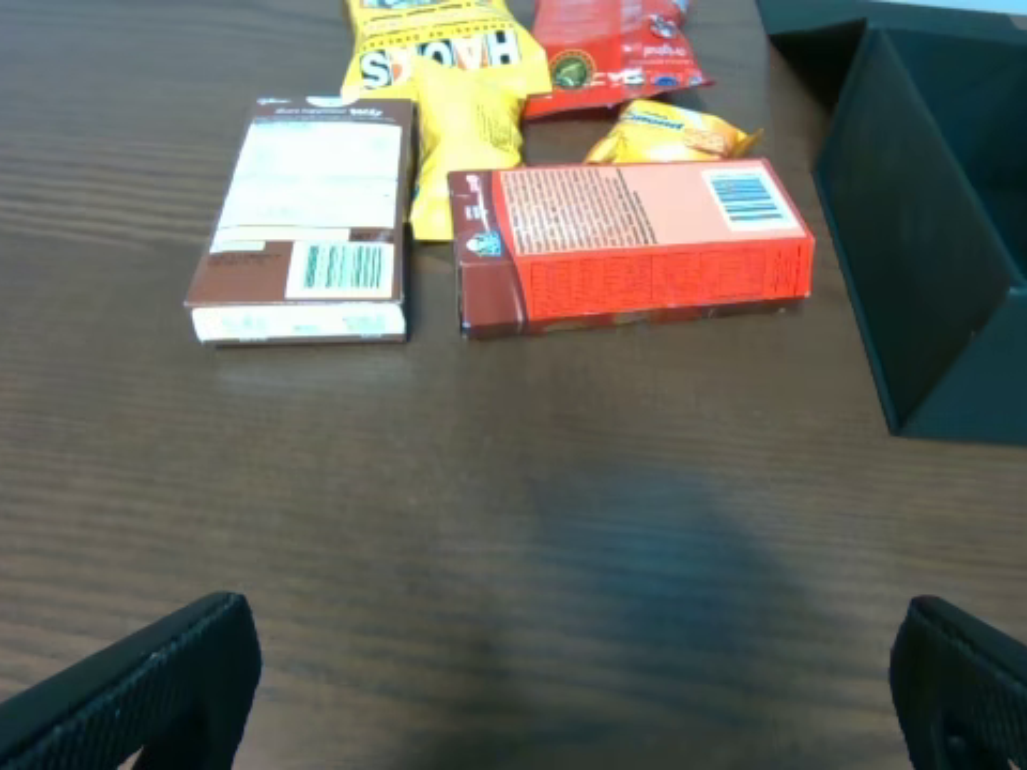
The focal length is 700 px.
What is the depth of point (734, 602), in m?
0.221
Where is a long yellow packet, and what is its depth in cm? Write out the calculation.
Location: (463, 33)
Edge pixels: (356, 49), (540, 49)
Size in pixels = 540 - 356 = 184 px
Real size ≈ 9.9 cm
Distance from the camera = focal length * real size / size in pixels = 700 * 9.9 / 184 = 37.7 cm
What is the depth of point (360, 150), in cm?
30.9
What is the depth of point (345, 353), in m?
0.271
